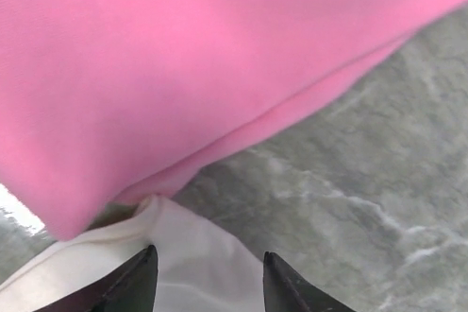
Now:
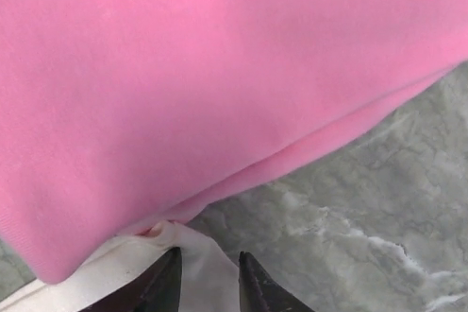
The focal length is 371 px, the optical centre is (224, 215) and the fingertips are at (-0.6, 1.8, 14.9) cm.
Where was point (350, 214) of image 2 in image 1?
[330, 176]
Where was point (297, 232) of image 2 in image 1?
[283, 195]
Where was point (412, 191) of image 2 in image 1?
[385, 153]
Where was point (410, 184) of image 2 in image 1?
[383, 147]
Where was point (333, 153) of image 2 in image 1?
[310, 119]
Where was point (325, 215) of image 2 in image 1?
[308, 178]
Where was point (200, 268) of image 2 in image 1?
[192, 238]
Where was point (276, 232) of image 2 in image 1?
[264, 196]
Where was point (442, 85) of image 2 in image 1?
[403, 54]
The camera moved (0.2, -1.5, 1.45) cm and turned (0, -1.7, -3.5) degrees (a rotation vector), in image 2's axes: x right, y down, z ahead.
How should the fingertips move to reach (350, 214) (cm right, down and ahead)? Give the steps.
Match in image 1: (330, 176)
Lens distortion: small
Corrected for the turn = (330, 176) rotated by (0, 1.7, 3.5) degrees = (344, 183)
Parallax in y = 183 − 214 = -31 px
Pixels from centre = 183 − 215 = -32 px
Depth = (focal length × move down − pixels from centre × move ahead) ÷ parallax = (371 × (-1.5) − (-32) × 1.45) ÷ (-31) = (-556.5 − (-46.4)) ÷ (-31) = -510.1 ÷ (-31) = 16.5 cm
Right of the camera = (x − centre x) × depth ÷ focal length = (350 − 224) × 16.5 ÷ 371 = 5.6 cm
Down from the camera = (y − centre y) × depth ÷ focal length = (214 − 215) × 16.5 ÷ 371 = 0.0 cm
Offset = (right, down, depth) − fingertips = (5.6, 0.0, 16.5) − (-0.6, 1.8, 14.9) = (6.2, -1.8, 1.6) cm
Between the fingers? no
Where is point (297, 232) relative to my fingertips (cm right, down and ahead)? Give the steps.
Match in image 1: (283, 195)
Lens distortion: small
Corrected for the turn = (283, 195) rotated by (0, 1.7, 3.5) degrees = (295, 199)
Parallax in y = 199 − 232 = -33 px
Pixels from centre = 199 − 215 = -16 px
Depth = (focal length × move down − pixels from centre × move ahead) ÷ parallax = (371 × (-1.5) − (-16) × 1.45) ÷ (-33) = (-556.5 − (-23.2)) ÷ (-33) = -533.3 ÷ (-33) = 16.2 cm
Right of the camera = (x − centre x) × depth ÷ focal length = (297 − 224) × 16.2 ÷ 371 = 3.2 cm
Down from the camera = (y − centre y) × depth ÷ focal length = (232 − 215) × 16.2 ÷ 371 = 0.7 cm
Offset = (right, down, depth) − fingertips = (3.2, 0.7, 16.2) − (-0.6, 1.8, 14.9) = (3.8, -1.1, 1.3) cm
Between the fingers? no
